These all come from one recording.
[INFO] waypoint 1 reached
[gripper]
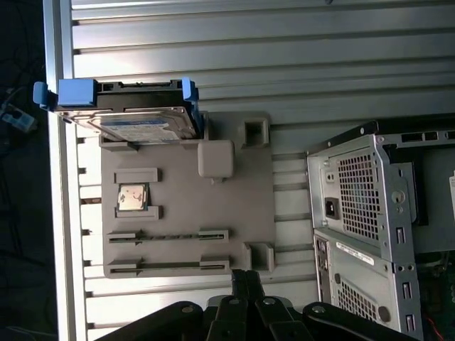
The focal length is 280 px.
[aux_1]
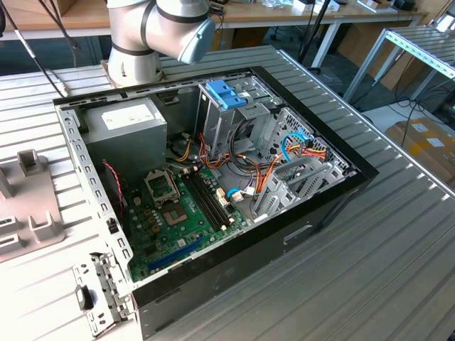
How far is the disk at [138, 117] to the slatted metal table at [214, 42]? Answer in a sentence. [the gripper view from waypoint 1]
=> The distance separating the disk at [138, 117] and the slatted metal table at [214, 42] is roughly 20.0 cm.
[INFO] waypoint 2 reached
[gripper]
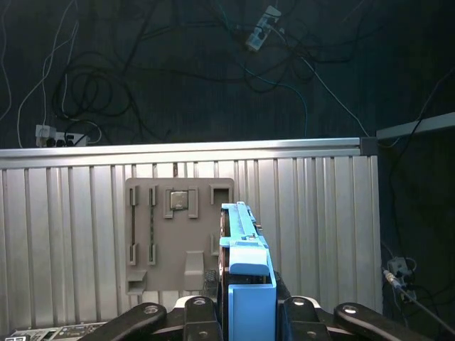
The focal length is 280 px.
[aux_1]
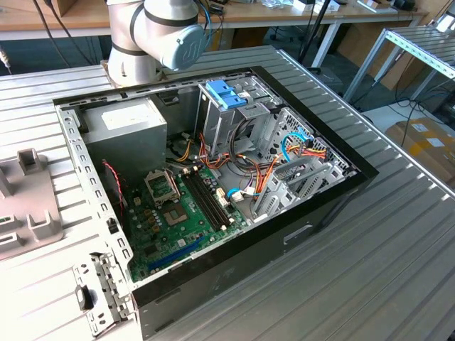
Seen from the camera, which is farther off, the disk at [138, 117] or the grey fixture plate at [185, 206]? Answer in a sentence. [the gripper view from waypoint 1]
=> Measured from the camera, the farther of the disk at [138, 117] and the grey fixture plate at [185, 206] is the grey fixture plate.
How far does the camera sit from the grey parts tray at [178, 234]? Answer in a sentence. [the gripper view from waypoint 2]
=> The camera depth at the grey parts tray at [178, 234] is 54.0 cm.
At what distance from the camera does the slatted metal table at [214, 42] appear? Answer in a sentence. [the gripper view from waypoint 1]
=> The z-distance from the camera to the slatted metal table at [214, 42] is 37.3 cm.
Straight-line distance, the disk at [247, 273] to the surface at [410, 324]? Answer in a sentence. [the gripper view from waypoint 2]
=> The estimated distance from the surface at [410, 324] to the disk at [247, 273] is 183.7 cm.
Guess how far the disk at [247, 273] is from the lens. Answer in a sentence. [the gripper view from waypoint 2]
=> The camera depth at the disk at [247, 273] is 11.7 cm.
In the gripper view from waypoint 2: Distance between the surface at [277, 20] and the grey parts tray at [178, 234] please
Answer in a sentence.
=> The distance separating the surface at [277, 20] and the grey parts tray at [178, 234] is roughly 130.2 cm.
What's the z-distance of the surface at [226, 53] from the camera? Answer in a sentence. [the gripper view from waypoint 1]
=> The camera is separated from the surface at [226, 53] by 37.3 cm.
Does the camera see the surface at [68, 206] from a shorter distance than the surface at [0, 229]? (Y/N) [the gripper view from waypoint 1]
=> Y
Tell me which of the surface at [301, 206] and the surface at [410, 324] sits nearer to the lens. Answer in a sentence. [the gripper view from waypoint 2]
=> Of the surface at [301, 206] and the surface at [410, 324], the one in front from the camera's view is the surface at [301, 206].
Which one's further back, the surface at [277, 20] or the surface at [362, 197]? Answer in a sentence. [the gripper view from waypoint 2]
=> Of the pair the surface at [277, 20] and the surface at [362, 197], the one farther out is the surface at [277, 20].
